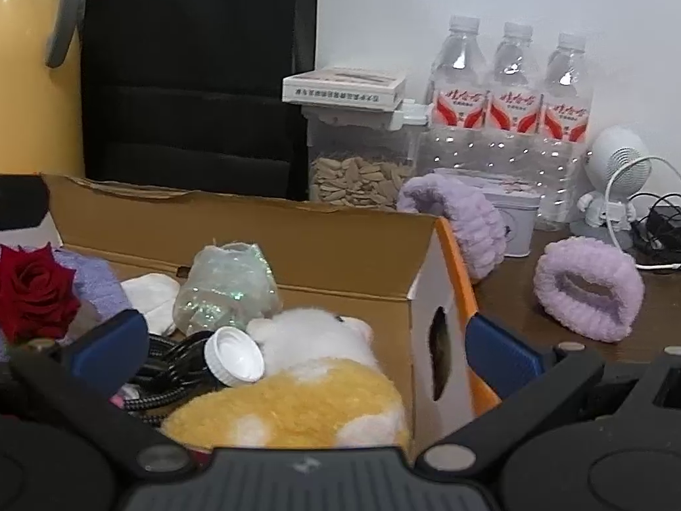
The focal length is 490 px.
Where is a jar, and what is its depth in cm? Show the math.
Position in the image: (360, 153)
Edges: (309, 160), (416, 152)
Span in pixels = sqrt((416 - 309)**2 + (160 - 152)**2) = 107 px
Real span ~ 10.4 cm
Depth = focal length * real span / span in pixels = 490 * 10.4 / 107 = 47.6 cm
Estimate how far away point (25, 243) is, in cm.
34.3
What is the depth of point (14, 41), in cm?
35.9
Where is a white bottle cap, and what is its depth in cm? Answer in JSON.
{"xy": [233, 355], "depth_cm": 22.2}
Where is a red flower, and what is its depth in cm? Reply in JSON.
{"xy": [28, 289], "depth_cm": 22.1}
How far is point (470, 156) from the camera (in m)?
0.514
